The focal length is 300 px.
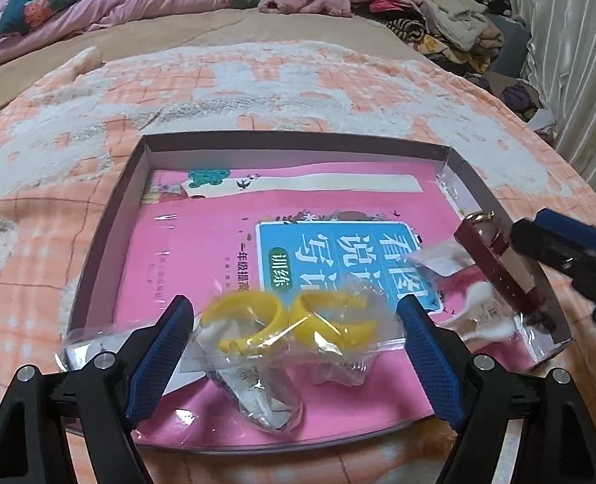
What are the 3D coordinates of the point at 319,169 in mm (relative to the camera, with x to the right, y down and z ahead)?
(19, -66, 269)

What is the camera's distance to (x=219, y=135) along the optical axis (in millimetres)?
240

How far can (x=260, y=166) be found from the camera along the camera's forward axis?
263mm

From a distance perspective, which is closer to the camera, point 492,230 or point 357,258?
point 492,230

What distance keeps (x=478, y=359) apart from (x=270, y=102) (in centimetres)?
37.3

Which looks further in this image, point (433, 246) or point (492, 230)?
point (433, 246)

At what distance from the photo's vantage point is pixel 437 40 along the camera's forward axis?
3.990 ft

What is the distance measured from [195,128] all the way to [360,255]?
22.4cm

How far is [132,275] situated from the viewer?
177 mm

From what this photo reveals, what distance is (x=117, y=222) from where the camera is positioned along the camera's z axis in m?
0.178

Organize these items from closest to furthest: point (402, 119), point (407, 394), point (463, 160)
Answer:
point (407, 394)
point (463, 160)
point (402, 119)

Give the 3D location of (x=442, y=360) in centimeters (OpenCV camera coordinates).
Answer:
(4.1, 3.4, 7.5)

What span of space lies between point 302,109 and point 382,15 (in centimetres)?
134.1

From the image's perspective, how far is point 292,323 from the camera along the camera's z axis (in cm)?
11.0

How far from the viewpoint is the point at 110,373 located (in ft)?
0.211

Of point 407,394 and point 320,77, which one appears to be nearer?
point 407,394

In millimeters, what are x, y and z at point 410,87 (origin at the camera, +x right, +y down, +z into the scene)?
(219, -294, 500)

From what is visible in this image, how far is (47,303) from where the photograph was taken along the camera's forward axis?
15.1 cm

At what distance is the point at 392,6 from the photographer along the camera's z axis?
3.654 feet

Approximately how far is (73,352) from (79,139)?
27.4 cm

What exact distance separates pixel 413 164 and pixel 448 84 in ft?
1.463

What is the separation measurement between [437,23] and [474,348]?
170.6 cm

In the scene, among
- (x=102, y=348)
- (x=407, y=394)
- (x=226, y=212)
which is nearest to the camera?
(x=102, y=348)
